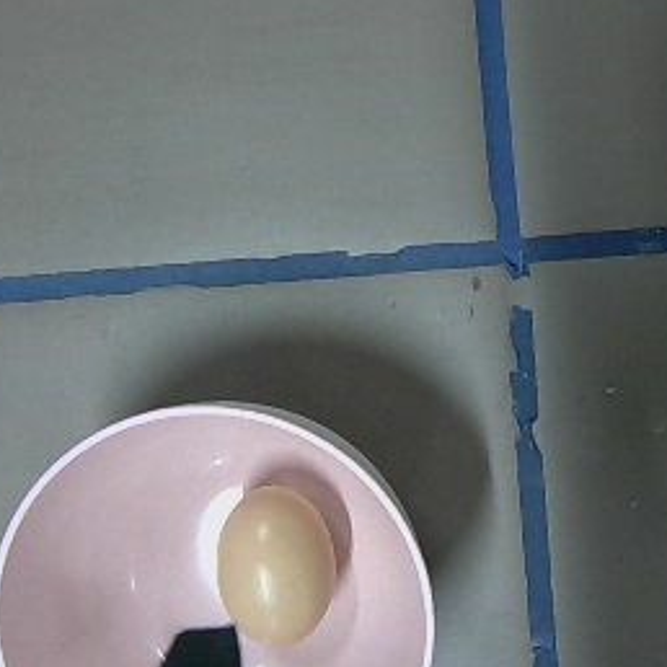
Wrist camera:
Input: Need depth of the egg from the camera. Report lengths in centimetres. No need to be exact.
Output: 43 cm
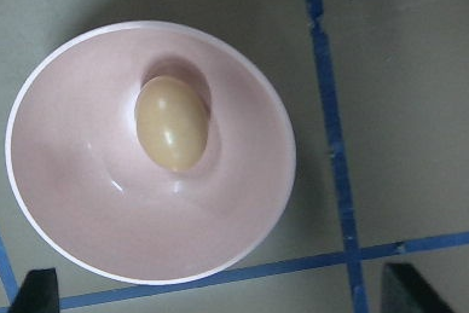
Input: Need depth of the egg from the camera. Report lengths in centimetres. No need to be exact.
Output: 31 cm
